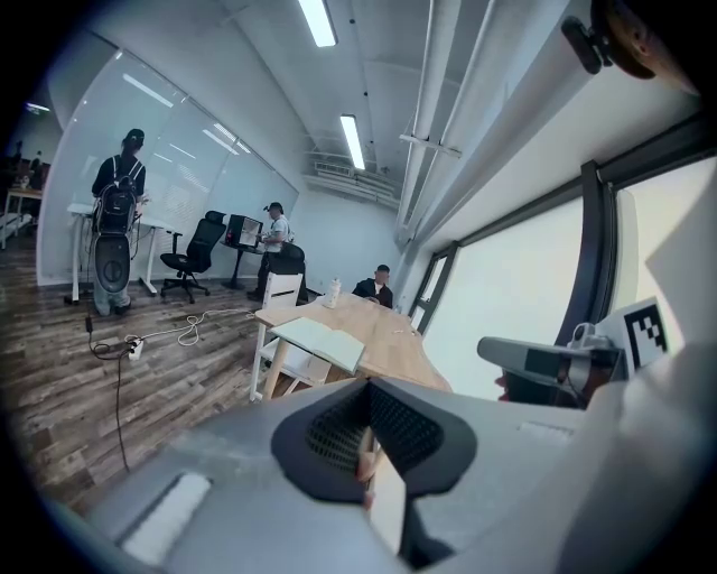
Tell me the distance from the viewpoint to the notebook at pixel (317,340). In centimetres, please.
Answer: 54.6 cm
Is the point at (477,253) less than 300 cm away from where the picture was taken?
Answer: Yep
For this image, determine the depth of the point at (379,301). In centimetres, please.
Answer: 221.2 cm
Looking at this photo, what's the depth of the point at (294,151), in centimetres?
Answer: 282.7 cm
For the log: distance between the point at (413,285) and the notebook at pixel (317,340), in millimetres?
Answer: 2509 mm
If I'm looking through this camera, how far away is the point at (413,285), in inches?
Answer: 110.7 in
